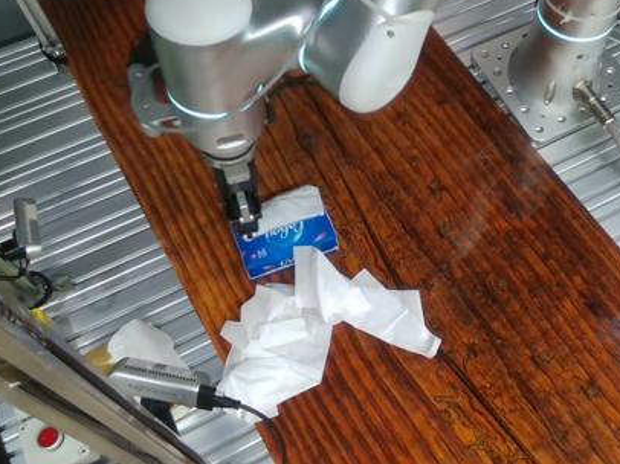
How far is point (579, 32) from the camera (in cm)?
106.3
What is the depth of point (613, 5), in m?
1.021
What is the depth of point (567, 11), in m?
1.037
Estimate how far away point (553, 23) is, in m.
1.073
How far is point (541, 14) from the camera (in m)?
1.093
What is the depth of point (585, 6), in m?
1.016
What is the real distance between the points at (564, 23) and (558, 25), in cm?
1.2
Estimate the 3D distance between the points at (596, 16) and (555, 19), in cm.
6.2
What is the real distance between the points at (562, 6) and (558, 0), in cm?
1.1
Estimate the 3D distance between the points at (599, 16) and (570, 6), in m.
0.046
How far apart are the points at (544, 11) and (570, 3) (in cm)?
6.3
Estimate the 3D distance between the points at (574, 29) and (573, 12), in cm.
3.3
